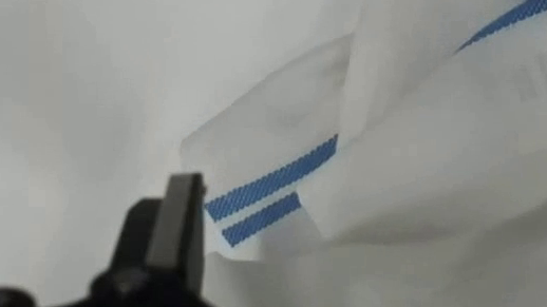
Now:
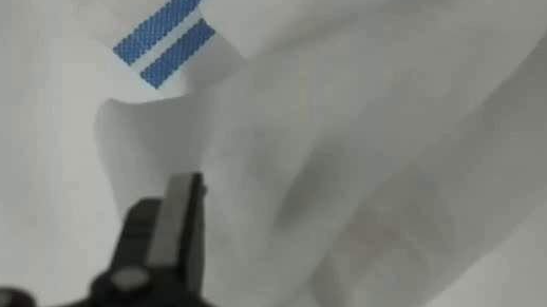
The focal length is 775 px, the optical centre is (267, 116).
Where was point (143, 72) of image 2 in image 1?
[225, 230]
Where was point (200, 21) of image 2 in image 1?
[288, 196]
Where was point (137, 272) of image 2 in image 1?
on the gripper
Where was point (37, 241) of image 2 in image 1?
out of view
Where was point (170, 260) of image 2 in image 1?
on the gripper
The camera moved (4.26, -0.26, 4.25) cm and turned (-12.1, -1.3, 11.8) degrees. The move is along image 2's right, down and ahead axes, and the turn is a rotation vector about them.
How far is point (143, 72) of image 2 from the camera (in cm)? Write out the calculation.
Same point in image 1: (225, 230)
Lens distortion: small
Without the rotation = (225, 230) rotated by (12.1, 1.3, -11.8) degrees = (250, 71)
Parallax in x = 250 - 143 = 107 px
Pixels from centre = 250 - 267 = -17 px
Depth = (focal length * move right - pixels from centre * move ahead) / parallax = (775 * 4.26 - (-17) * 4.25) / 107 = (3301.5 - (-72.25)) / 107 = 3373.75 / 107 = 31.5 cm
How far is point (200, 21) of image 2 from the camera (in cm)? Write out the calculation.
Same point in image 1: (288, 196)
Lens distortion: small
Without the rotation = (288, 196) rotated by (12.1, 1.3, -11.8) degrees = (305, 25)
Parallax in x = 305 - 200 = 105 px
Pixels from centre = 305 - 267 = 38 px
Depth = (focal length * move right - pixels from centre * move ahead) / parallax = (775 * 4.26 - 38 * 4.25) / 105 = (3301.5 - 161.5) / 105 = 3140 / 105 = 29.9 cm
